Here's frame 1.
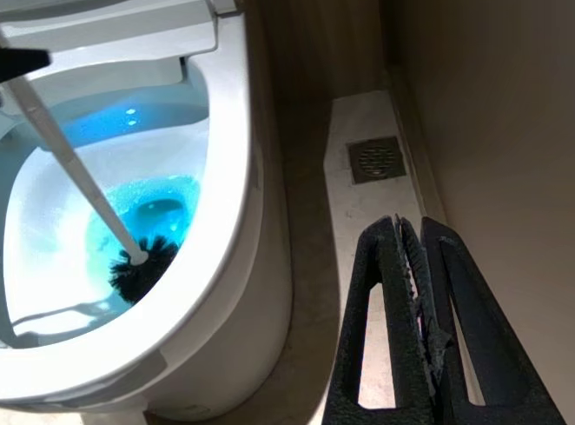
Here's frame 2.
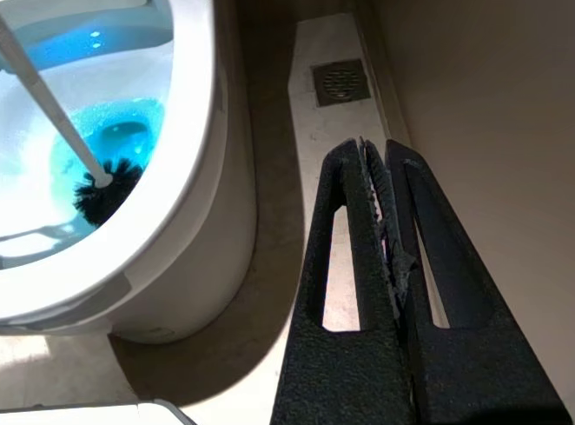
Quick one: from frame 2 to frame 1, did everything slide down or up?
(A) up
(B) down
(B)
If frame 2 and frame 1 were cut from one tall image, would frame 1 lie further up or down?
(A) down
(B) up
(B)
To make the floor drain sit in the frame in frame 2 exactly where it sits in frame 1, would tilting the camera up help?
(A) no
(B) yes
(B)
